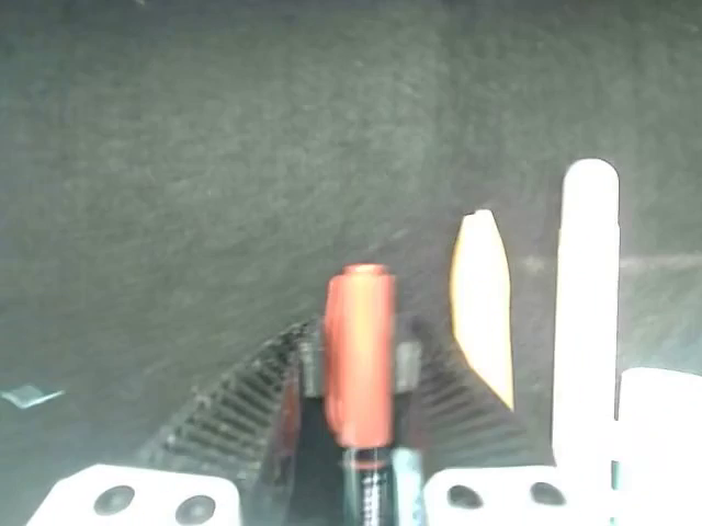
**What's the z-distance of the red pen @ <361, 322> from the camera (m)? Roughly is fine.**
The red pen @ <361, 322> sits about 0.11 m away.

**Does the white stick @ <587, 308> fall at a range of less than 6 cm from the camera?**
no

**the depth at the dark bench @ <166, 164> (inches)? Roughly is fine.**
Its depth is about 5 in.

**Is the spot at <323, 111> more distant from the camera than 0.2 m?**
no

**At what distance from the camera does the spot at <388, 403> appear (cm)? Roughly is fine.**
I'd estimate 11 cm.

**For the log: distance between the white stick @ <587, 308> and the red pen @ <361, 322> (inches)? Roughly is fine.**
roughly 2 in

